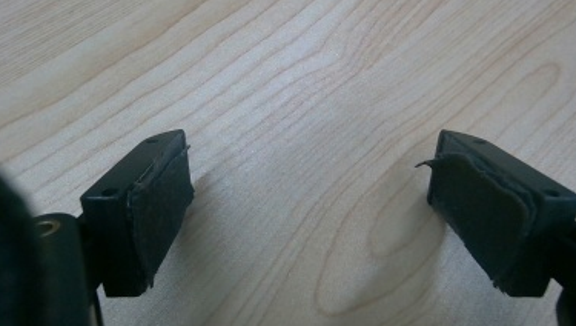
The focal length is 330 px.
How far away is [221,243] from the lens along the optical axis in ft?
0.326

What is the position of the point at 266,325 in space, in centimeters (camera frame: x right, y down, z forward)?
(-0.6, 4.4, 9.1)

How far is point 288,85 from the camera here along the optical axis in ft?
0.406

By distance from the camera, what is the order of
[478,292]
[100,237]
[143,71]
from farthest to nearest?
[143,71]
[478,292]
[100,237]

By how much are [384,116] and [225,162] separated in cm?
5.8

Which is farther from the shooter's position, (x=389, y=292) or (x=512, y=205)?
(x=389, y=292)

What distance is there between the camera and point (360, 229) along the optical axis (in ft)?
0.333

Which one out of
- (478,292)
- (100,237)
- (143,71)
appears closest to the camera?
(100,237)

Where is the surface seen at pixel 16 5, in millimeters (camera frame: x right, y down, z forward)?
(-116, -67, 139)

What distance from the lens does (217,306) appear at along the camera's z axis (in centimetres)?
9.2

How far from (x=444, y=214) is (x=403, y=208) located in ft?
0.050

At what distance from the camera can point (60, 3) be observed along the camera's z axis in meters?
0.140

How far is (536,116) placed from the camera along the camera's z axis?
0.118 m

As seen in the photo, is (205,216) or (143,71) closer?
(205,216)

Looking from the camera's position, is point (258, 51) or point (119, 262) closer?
point (119, 262)

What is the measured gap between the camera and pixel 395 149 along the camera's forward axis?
0.371ft

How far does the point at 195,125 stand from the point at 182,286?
53mm

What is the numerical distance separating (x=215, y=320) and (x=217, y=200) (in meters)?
0.034

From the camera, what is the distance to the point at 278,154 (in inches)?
4.41

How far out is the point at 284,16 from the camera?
5.45 inches

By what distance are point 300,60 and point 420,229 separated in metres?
0.075

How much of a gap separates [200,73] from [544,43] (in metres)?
0.138

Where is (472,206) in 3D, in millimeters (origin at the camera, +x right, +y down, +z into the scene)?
(43, 10, 77)
